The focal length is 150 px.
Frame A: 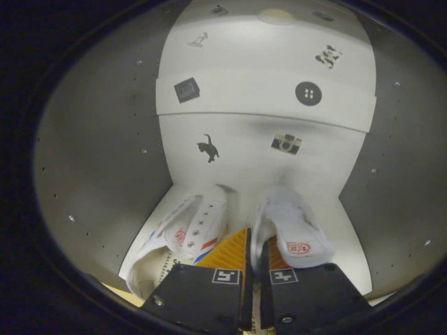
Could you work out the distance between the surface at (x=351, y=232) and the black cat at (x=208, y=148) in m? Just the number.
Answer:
0.276
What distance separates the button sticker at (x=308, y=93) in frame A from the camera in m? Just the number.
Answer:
0.142
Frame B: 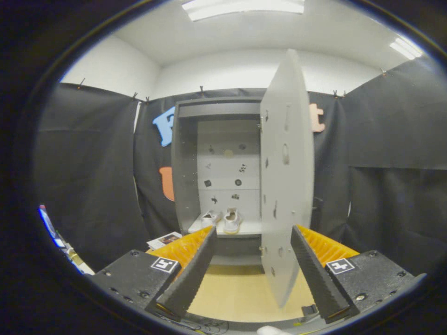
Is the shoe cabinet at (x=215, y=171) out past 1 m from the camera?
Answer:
no
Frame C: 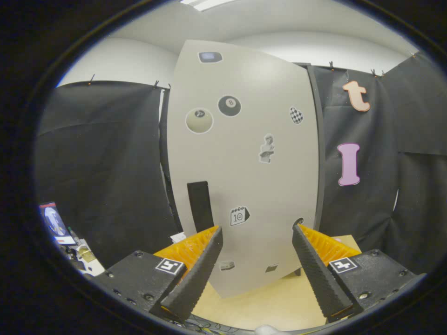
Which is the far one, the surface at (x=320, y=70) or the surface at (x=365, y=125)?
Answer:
surface at (x=320, y=70)
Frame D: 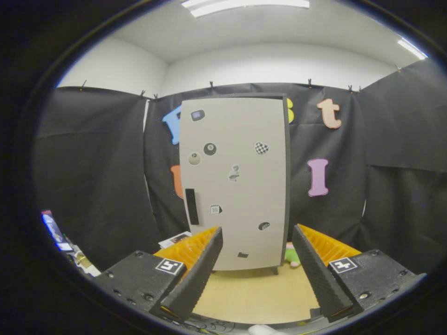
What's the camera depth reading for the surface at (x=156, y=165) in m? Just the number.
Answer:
1.088
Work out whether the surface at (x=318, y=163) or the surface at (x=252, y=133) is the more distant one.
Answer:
surface at (x=318, y=163)
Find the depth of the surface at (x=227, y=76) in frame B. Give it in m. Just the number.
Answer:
1.159
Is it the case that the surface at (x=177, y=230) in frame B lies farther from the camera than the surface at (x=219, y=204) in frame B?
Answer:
yes
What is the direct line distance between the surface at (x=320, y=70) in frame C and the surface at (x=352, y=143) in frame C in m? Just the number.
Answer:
0.670
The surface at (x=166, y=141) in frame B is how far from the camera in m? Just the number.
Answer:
1.080
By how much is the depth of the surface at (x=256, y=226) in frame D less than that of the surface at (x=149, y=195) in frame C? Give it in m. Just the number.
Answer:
0.546
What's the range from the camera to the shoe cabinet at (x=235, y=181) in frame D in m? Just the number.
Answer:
0.442
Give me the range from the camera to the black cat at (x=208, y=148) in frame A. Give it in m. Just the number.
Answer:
0.225
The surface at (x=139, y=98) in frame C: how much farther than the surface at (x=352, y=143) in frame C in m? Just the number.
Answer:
0.242
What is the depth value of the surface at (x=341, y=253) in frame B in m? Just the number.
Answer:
0.064
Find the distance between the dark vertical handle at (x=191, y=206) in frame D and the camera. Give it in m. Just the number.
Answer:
0.454
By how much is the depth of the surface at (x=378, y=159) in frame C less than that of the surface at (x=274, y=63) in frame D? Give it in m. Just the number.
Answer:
0.430
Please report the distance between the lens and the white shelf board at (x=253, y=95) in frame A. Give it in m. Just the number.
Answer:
0.163
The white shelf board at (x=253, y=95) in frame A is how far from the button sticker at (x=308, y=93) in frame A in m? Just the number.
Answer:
0.070
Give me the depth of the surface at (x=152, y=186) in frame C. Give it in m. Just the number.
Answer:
1.019
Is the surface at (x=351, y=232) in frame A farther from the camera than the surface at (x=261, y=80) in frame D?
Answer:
no
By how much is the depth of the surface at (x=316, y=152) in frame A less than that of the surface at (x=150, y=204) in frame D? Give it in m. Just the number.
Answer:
0.913
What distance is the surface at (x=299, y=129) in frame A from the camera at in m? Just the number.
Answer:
0.173
